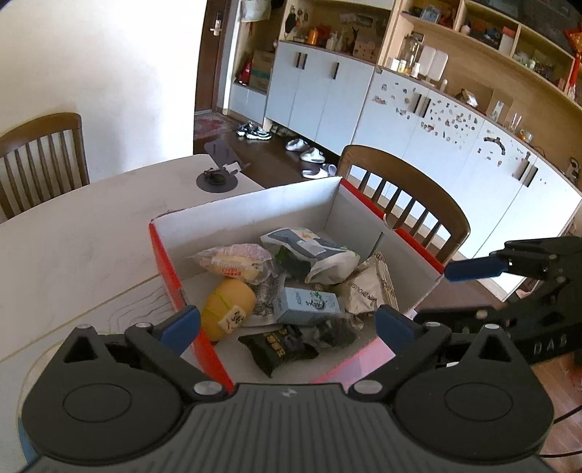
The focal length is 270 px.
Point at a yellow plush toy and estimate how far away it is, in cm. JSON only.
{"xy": [226, 309], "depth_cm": 26.6}
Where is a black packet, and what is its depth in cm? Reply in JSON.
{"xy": [280, 346], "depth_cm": 26.4}
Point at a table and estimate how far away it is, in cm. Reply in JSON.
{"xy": [73, 247], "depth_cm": 32.6}
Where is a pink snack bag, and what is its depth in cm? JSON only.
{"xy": [236, 260], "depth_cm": 29.1}
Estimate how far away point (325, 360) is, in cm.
29.2
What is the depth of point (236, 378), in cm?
25.8
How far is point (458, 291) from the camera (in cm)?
153.5
